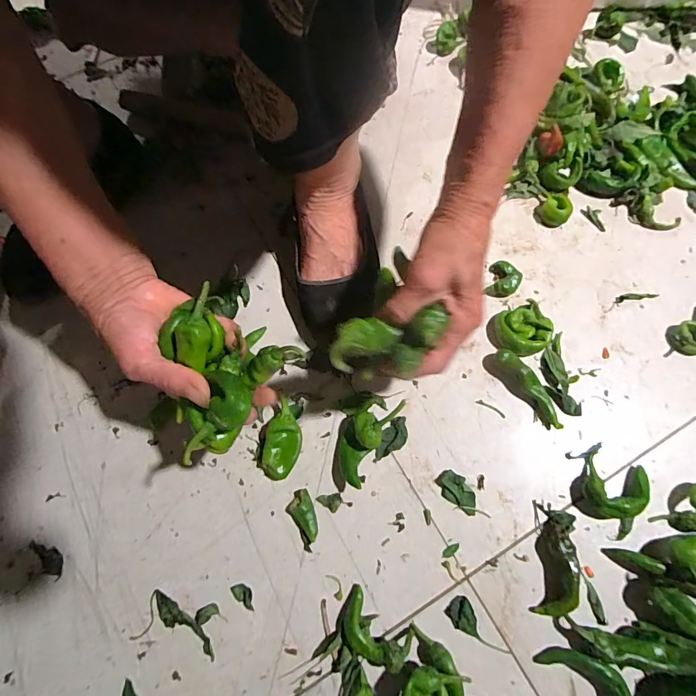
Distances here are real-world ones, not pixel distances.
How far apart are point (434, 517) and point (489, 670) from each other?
0.122 meters

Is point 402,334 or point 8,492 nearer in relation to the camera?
point 402,334

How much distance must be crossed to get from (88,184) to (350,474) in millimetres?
309

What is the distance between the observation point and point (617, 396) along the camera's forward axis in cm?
40.2

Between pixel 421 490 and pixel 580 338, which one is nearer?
pixel 421 490

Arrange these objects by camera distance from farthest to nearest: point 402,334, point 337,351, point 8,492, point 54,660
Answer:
point 8,492 → point 54,660 → point 402,334 → point 337,351

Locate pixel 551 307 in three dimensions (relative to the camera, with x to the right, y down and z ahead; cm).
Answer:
(22.2, -4.4, 43.9)

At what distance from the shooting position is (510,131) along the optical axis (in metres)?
0.284

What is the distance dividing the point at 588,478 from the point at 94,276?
44.6 cm

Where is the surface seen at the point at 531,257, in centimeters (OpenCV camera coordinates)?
(21.2, -10.5, 46.3)

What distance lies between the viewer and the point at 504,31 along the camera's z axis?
27.1 cm

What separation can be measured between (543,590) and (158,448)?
1.237 feet

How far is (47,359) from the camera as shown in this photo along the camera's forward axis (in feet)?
1.390

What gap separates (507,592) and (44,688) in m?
0.403

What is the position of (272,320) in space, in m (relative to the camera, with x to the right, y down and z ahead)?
(-0.083, -0.030, 0.443)

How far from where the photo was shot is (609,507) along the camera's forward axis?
34.4cm

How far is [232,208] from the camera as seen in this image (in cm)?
49.7

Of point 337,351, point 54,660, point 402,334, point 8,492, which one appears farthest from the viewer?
point 8,492

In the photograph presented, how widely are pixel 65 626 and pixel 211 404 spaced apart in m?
0.265

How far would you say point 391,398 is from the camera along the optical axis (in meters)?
0.407

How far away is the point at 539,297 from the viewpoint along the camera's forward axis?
17.43 inches

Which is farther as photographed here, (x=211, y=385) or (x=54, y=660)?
(x=54, y=660)

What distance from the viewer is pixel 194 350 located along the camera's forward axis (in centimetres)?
29.8
